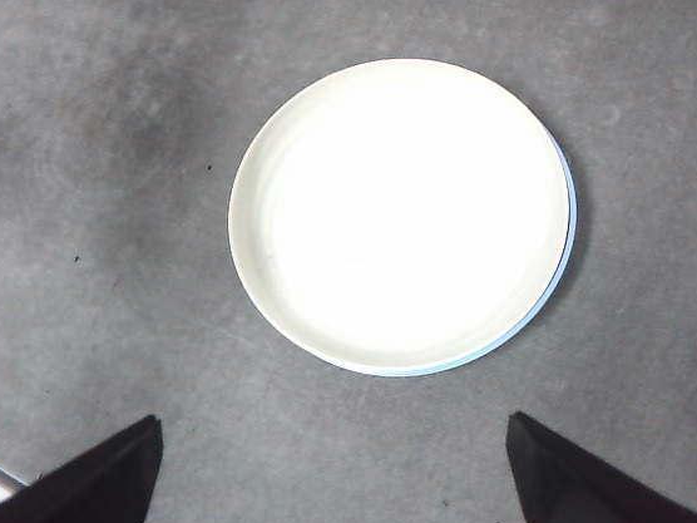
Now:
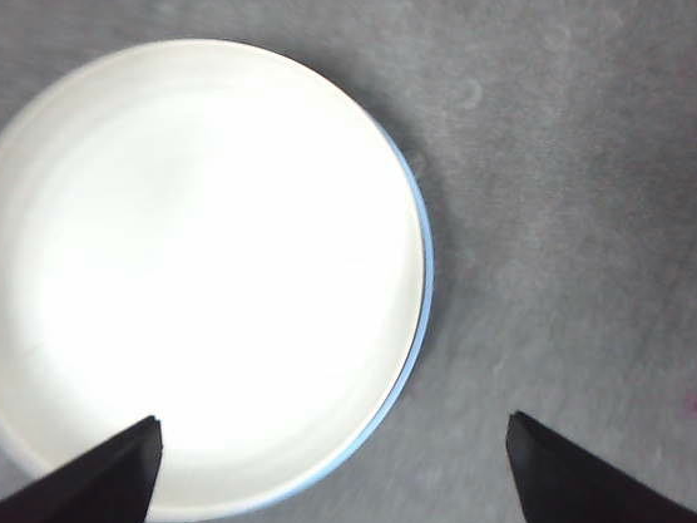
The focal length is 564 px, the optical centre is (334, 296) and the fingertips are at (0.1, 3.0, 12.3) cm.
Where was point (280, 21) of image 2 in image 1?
[466, 58]
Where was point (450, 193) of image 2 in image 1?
[589, 183]
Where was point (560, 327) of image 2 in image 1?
[673, 287]
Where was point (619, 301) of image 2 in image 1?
out of view
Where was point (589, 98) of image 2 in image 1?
out of view
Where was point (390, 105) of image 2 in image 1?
[546, 120]
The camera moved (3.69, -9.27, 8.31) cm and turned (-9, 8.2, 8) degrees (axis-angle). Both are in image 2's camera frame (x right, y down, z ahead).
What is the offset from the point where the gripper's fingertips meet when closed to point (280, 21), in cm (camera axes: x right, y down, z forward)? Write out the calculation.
Match in image 1: (466, 58)
Lens distortion: small
Without the rotation = (466, 58) rotated by (9, -8.2, -8) degrees = (348, -60)
Disparity in y = -60 - 21 = -81 px
Pixels from centre = -60 - 296 = -356 px
Depth = (focal length * move down - pixels from centre * move ahead) / disparity = (564 * (-9.27) - (-356) * 8.31) / (-81) = (-5228.28 - (-2958.36)) / (-81) = -2269.92 / (-81) = 28.0 cm
Right of the camera = (x - centre x) * depth / focal length = (280 - 334) * 28.0 / 564 = -2.7 cm
Down from the camera = (y - centre y) * depth / focal length = (21 - 296) * 28.0 / 564 = -13.7 cm
Offset = (right, down, depth) - fingertips = (-2.7, -13.7, 28.0) - (0.1, 3.0, 12.3) = (-2.8, -16.7, 15.7) cm
Between the fingers? no
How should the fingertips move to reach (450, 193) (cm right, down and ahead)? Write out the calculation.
Match in image 1: (589, 183)
Lens distortion: small
Without the rotation = (589, 183) rotated by (9, -8.2, -8) degrees = (483, 66)
Disparity in y = 66 - 193 = -127 px
Pixels from centre = 66 - 296 = -230 px
Depth = (focal length * move down - pixels from centre * move ahead) / disparity = (564 * (-9.27) - (-230) * 8.31) / (-127) = (-5228.28 - (-1911.3)) / (-127) = -3316.98 / (-127) = 26.1 cm
Right of the camera = (x - centre x) * depth / focal length = (450 - 334) * 26.1 / 564 = 5.4 cm
Down from the camera = (y - centre y) * depth / focal length = (193 - 296) * 26.1 / 564 = -4.8 cm
Offset = (right, down, depth) - fingertips = (5.4, -4.8, 26.1) - (0.1, 3.0, 12.3) = (5.3, -7.8, 13.8) cm
Between the fingers? no
